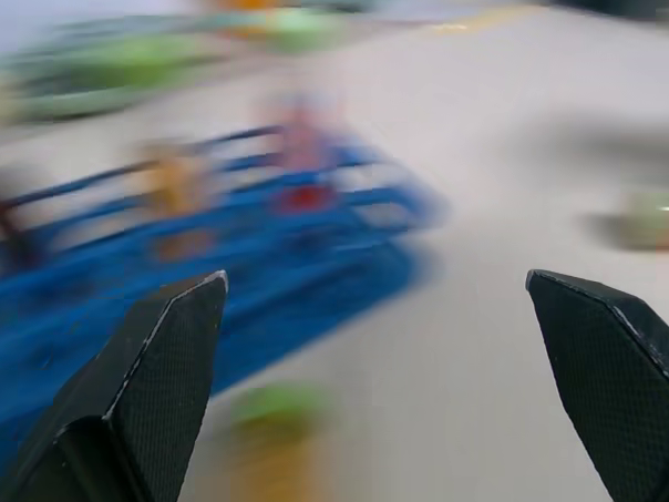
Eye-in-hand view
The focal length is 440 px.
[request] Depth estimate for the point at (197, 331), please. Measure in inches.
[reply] I'd estimate 3.3 inches.
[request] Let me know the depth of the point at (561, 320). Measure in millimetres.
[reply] 88 millimetres from the camera.
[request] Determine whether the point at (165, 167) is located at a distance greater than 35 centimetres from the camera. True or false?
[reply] False
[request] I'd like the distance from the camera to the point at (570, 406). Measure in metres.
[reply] Roughly 0.084 metres from the viewpoint.
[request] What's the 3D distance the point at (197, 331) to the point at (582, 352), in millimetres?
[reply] Somewhere around 71 millimetres.
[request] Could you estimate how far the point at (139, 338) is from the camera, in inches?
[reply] The depth is 2.6 inches.
